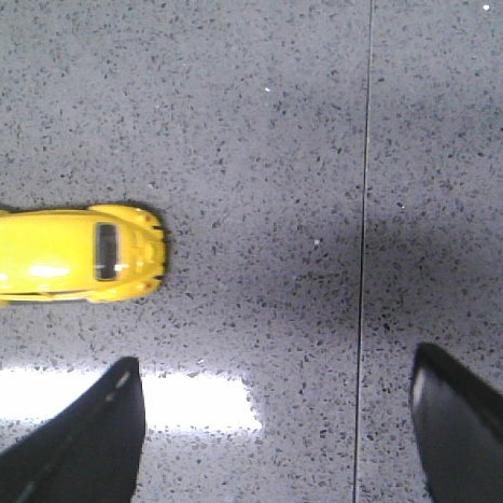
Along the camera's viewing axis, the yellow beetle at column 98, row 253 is 24.5 centimetres out.
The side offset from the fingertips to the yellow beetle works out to 8.4 centimetres left.
